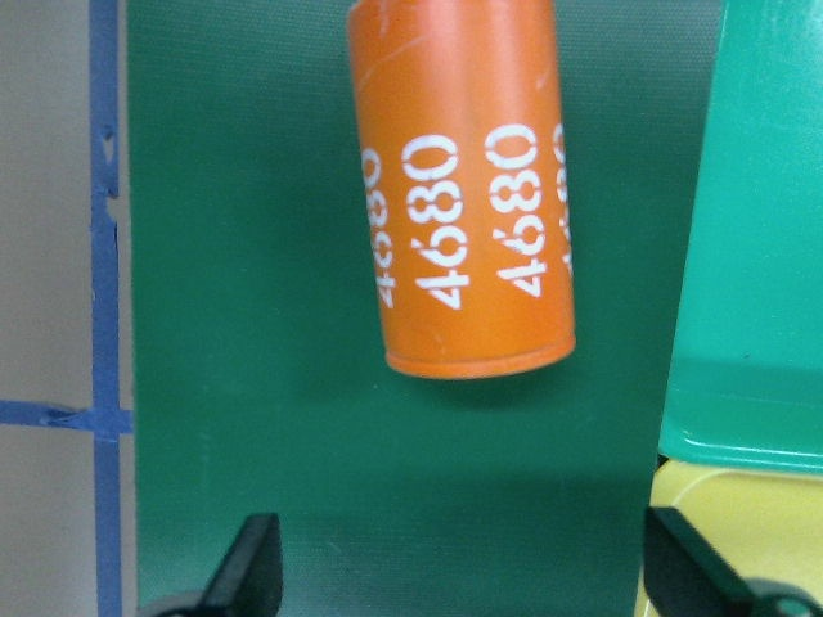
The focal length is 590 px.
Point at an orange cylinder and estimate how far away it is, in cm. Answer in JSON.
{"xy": [455, 80], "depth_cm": 12.1}
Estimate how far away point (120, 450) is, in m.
0.24
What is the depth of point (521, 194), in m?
0.13
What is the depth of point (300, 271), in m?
0.16
